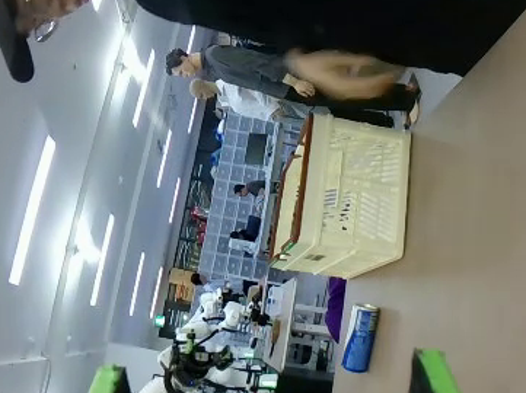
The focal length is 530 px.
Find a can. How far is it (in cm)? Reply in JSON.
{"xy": [362, 339], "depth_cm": 94.1}
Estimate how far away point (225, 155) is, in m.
5.49
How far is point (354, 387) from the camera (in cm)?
100.4
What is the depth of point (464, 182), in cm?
67.4
